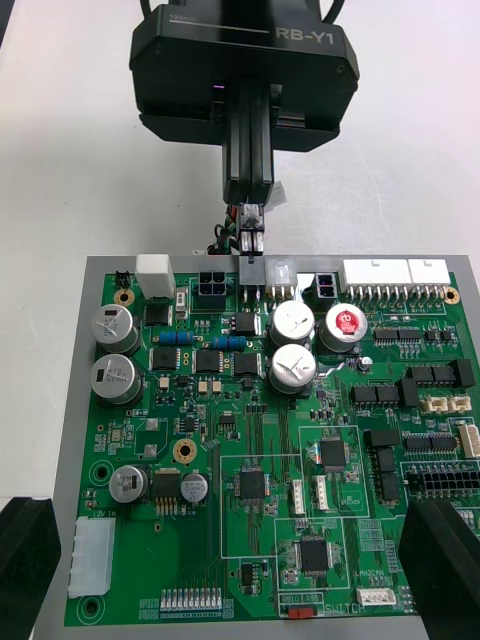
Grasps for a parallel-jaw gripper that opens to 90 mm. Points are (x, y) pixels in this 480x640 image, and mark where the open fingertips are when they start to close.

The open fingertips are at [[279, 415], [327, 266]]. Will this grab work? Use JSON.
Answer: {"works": true}

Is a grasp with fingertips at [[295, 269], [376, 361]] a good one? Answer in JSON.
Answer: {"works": true}

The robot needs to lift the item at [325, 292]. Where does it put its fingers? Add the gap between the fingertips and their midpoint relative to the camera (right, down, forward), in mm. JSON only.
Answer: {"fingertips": [[288, 256], [329, 427]], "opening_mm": 82, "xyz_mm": [32, 6, 175]}

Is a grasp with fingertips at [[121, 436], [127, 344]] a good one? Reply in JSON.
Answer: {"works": false, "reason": "blocked"}

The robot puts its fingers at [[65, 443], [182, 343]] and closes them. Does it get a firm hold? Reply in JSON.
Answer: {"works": true}

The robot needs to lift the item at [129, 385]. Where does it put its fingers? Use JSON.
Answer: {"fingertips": [[76, 402], [164, 367]]}

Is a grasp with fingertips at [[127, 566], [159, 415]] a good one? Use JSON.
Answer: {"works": true}

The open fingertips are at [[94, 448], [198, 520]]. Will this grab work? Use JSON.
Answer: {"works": false, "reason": "blocked"}

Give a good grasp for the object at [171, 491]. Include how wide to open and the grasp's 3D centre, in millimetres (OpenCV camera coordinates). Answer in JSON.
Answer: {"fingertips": [[138, 442], [144, 525]], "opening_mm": 30, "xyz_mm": [-36, 62, 150]}

